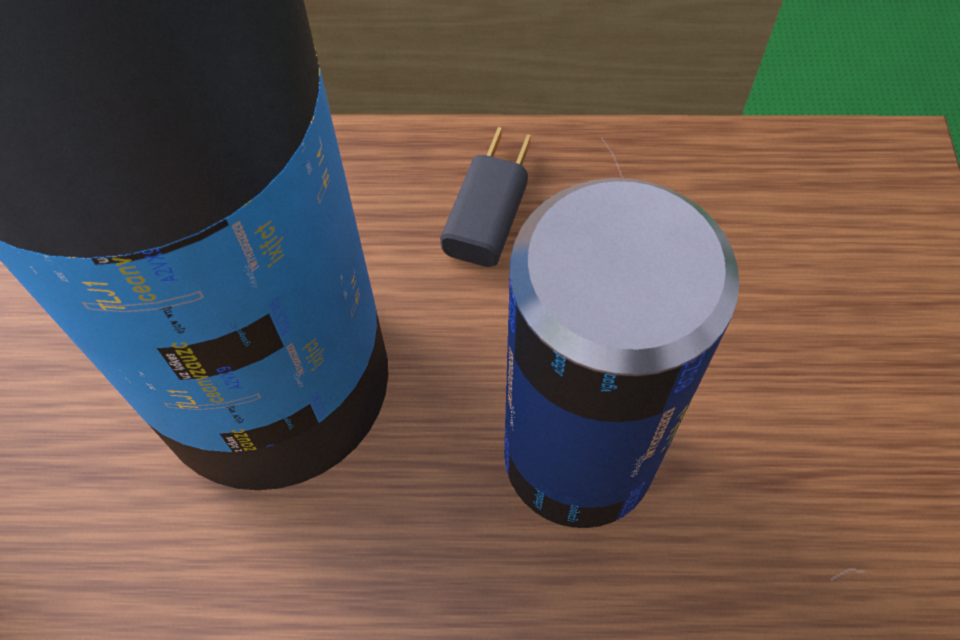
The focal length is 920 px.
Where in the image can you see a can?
[608,342]

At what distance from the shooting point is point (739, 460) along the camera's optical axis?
32.7 cm

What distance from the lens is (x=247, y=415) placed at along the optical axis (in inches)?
10.48

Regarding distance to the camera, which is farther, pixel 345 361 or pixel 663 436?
pixel 345 361

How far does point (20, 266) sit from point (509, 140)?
0.236 metres

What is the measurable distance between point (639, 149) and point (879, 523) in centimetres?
17.7

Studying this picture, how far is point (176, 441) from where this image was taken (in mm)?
291

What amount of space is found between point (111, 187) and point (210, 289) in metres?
0.043

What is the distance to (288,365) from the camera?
0.253 metres

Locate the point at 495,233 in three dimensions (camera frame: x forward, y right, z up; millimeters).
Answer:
(354, 6, 33)

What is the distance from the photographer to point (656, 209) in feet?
0.709

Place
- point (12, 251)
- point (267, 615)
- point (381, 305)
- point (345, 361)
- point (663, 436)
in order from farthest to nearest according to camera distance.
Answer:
point (381, 305), point (267, 615), point (345, 361), point (663, 436), point (12, 251)

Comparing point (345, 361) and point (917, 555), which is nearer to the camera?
point (345, 361)

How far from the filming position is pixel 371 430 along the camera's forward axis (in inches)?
13.14

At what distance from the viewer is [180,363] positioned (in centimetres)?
23.2

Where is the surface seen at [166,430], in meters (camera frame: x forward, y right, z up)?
(0.283, -0.097, -0.034)

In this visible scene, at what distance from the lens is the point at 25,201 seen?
0.170 metres

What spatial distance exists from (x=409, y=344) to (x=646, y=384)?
158 millimetres
